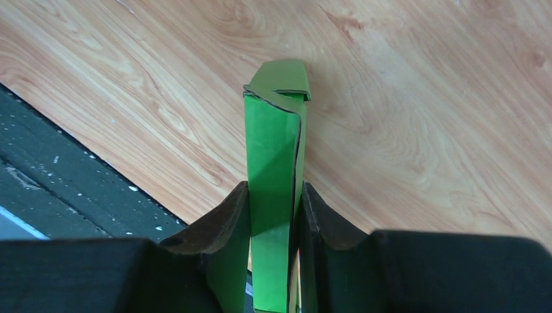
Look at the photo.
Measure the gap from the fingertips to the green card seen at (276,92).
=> 5.7 cm
